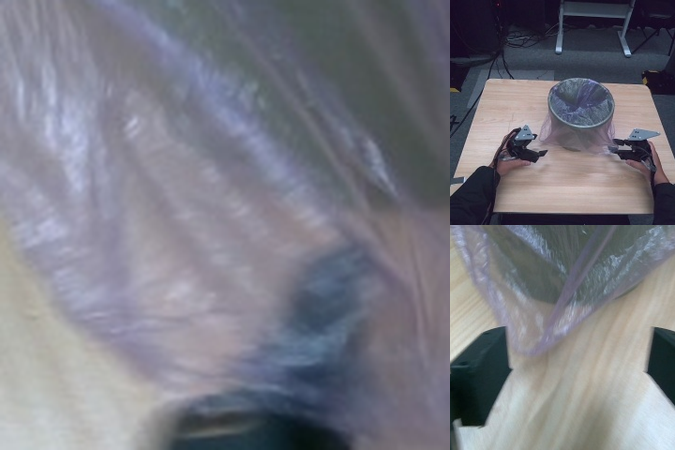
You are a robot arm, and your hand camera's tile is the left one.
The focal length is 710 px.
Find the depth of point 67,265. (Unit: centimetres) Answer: 19.4 centimetres.
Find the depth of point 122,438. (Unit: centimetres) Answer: 15.8 centimetres.
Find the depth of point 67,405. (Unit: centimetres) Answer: 16.6 centimetres.
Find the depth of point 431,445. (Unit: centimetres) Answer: 13.1 centimetres.
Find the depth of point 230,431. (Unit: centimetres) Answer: 6.8 centimetres.
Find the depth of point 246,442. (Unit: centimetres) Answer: 6.6 centimetres.
